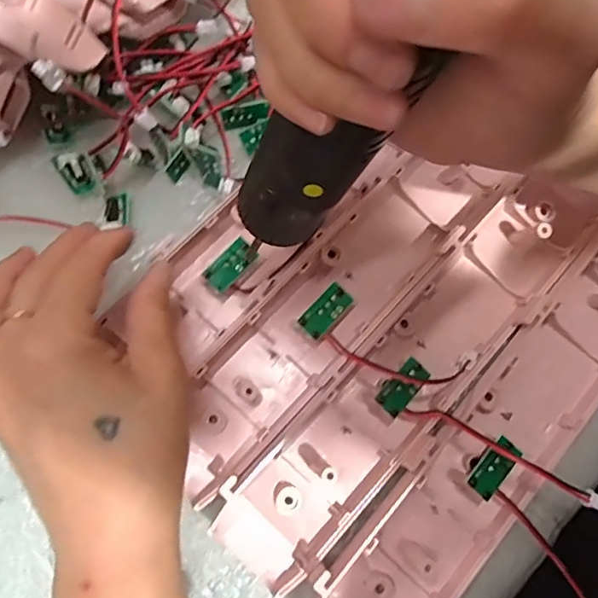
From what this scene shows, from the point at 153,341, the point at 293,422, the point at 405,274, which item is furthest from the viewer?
the point at 405,274

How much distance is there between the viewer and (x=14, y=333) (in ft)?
0.65

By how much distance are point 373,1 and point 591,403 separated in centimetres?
24.8

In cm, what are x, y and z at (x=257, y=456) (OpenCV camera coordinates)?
(-2.0, 7.4, 25.8)

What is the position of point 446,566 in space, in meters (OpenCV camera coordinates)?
(0.071, 0.128, 0.265)

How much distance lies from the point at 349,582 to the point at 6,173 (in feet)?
0.94

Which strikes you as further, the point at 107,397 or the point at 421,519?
the point at 421,519

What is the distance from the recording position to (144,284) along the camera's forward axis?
240 millimetres

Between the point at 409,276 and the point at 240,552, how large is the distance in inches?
6.32

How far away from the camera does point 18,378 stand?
7.12 inches

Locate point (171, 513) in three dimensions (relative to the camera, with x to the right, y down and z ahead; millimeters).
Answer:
(-44, 74, 190)

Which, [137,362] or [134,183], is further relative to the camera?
[134,183]

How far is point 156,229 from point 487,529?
9.15 inches

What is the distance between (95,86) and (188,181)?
0.07m

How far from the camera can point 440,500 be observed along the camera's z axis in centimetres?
27.5

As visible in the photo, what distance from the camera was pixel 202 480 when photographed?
26.7cm

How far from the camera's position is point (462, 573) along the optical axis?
262 mm

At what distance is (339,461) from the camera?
0.28 m

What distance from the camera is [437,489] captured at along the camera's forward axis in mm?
277

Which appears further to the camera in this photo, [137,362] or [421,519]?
[421,519]

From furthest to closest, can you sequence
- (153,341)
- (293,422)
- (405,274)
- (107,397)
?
(405,274) > (293,422) > (153,341) > (107,397)

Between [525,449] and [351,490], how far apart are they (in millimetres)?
90

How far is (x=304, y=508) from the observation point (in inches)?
10.57
